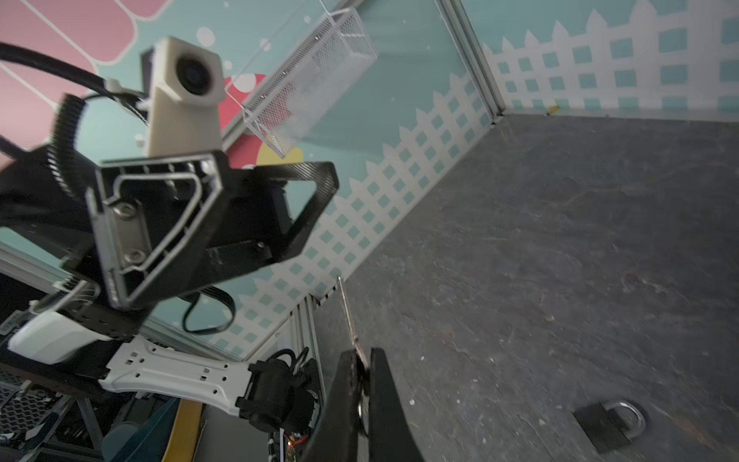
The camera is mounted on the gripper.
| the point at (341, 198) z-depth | 69 centimetres |
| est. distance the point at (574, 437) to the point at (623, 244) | 22 centimetres |
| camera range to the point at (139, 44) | 48 centimetres |
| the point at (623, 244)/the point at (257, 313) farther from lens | the point at (257, 313) |
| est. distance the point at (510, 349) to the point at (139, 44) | 78 centimetres |
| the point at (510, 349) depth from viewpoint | 34 centimetres |
